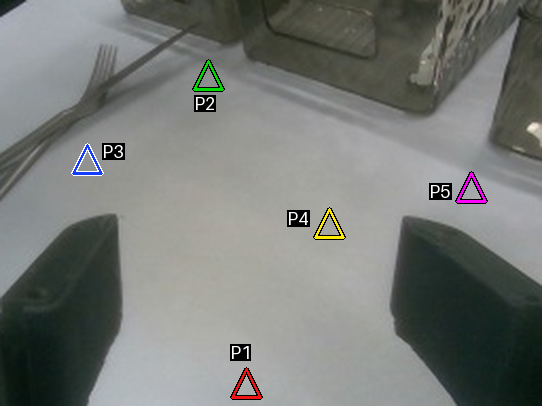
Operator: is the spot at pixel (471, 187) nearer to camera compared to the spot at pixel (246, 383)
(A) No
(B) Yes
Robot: A
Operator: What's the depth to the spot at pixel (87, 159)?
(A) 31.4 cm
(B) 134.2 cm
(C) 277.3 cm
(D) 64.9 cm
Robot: A
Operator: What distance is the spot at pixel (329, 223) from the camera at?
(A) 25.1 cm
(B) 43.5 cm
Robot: A
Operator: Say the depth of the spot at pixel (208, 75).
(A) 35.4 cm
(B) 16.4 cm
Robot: A
